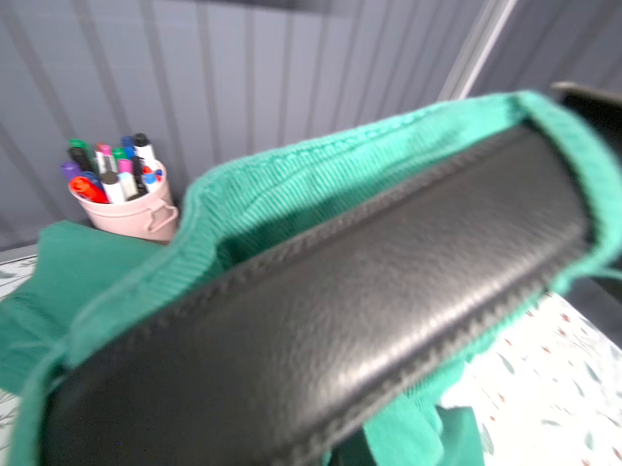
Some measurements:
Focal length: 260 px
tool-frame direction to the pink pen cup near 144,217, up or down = down
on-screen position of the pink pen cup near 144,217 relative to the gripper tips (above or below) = above
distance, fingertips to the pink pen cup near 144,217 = 0.313m
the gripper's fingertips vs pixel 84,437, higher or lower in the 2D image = higher
